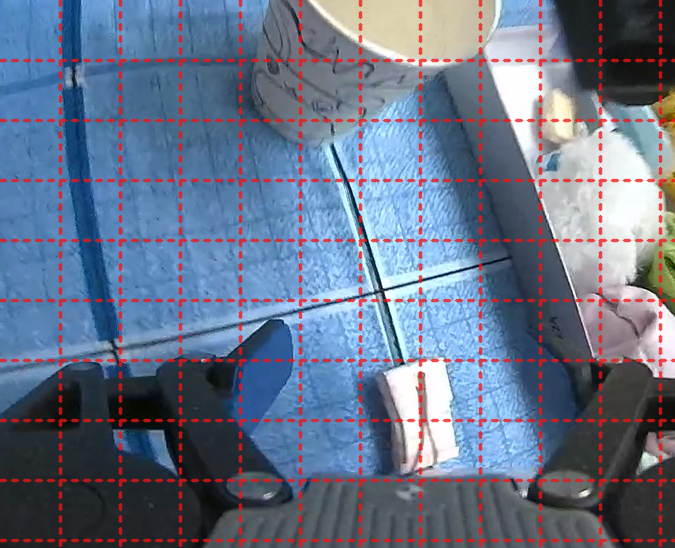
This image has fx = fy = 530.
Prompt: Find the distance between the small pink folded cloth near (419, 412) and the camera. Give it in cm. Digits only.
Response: 20.1

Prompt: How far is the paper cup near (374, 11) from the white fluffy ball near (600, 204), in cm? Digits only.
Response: 12.9

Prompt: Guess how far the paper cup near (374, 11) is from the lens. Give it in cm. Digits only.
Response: 17.1

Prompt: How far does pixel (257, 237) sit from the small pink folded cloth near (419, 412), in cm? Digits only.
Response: 9.1

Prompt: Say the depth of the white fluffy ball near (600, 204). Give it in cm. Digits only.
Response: 21.5

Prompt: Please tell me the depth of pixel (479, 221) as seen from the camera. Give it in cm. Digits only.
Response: 23.9

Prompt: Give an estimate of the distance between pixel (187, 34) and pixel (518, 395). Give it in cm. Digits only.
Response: 21.7

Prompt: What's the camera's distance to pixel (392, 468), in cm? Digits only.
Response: 20.7

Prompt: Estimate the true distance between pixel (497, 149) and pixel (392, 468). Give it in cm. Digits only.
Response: 14.4

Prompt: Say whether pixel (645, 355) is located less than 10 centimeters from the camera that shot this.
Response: no

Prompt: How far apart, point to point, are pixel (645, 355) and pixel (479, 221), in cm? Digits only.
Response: 9.8

